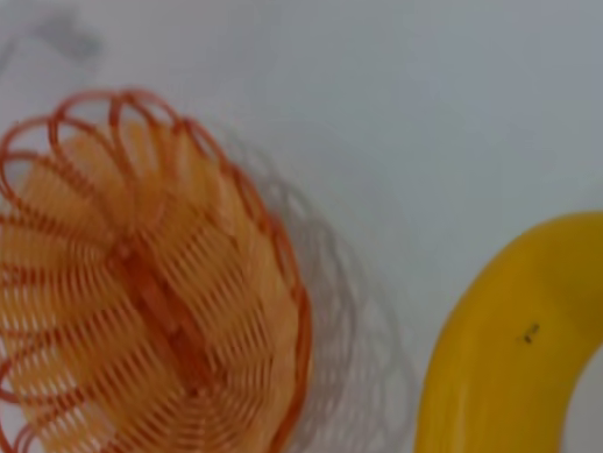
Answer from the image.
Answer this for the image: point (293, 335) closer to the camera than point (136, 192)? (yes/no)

Yes

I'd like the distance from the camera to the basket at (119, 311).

The basket at (119, 311) appears at a camera distance of 29.8cm.

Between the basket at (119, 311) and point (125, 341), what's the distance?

The Euclidean distance from the basket at (119, 311) to point (125, 341) measures 1.4cm.

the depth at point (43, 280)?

The camera's distance to point (43, 280) comes out to 30.8cm.

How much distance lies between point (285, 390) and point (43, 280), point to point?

The real-world distance between point (285, 390) and point (43, 280) is approximately 12.4cm.

